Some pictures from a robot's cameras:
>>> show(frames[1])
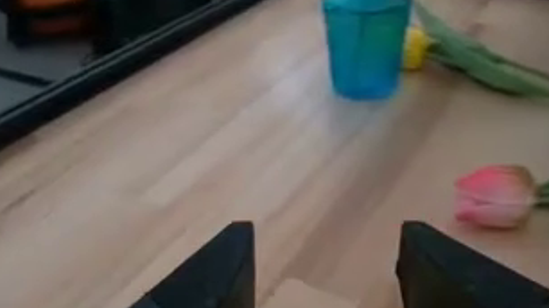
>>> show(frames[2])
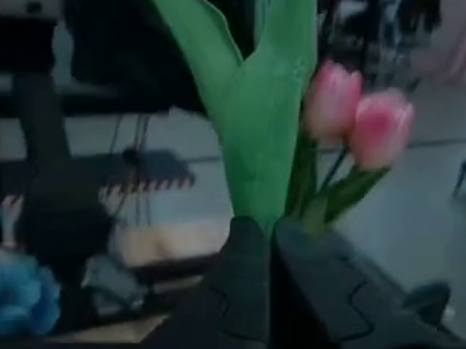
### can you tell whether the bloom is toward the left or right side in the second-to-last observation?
right

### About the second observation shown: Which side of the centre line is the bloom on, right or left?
right

